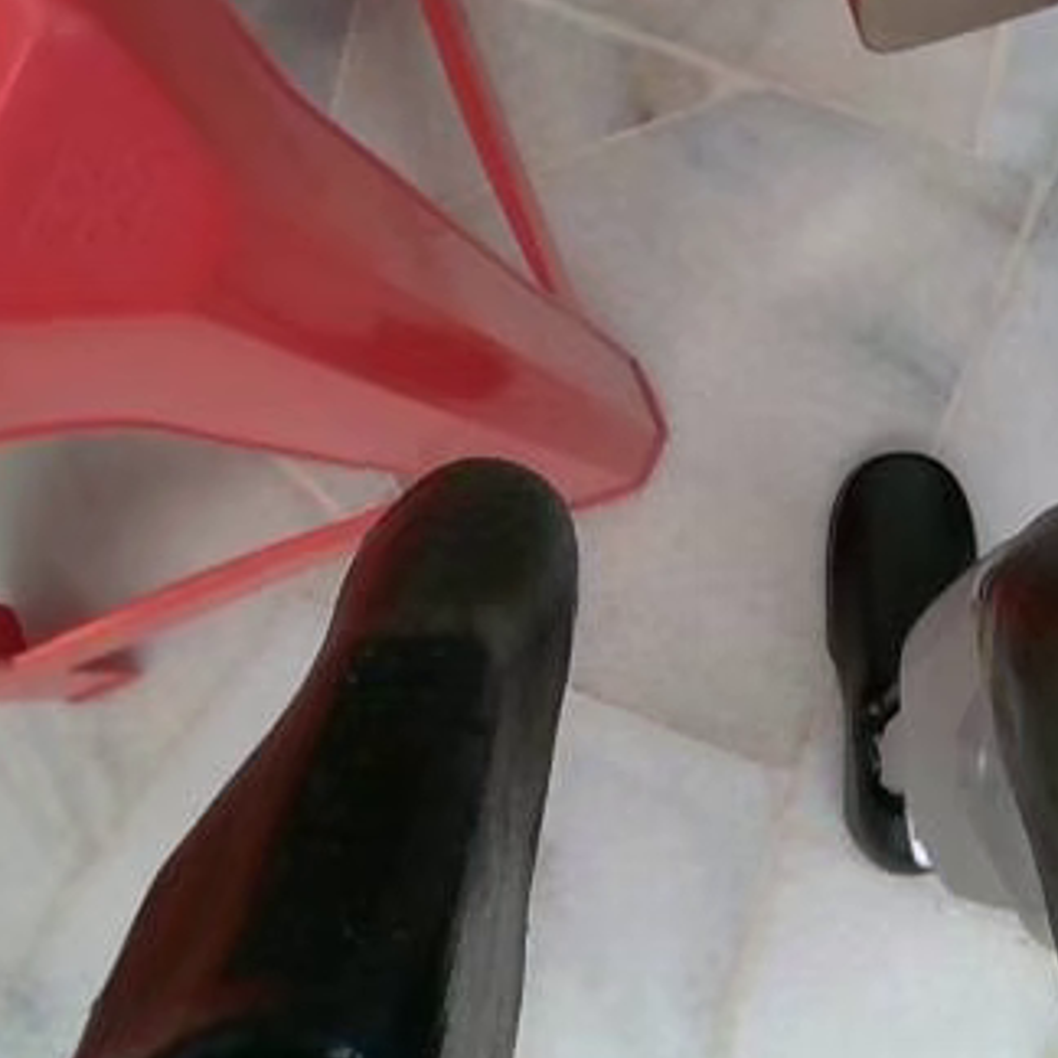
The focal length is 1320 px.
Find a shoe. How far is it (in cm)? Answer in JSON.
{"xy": [899, 546], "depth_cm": 61.9}
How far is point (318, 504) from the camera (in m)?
0.670
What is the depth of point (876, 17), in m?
0.365
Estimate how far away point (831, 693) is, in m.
0.650
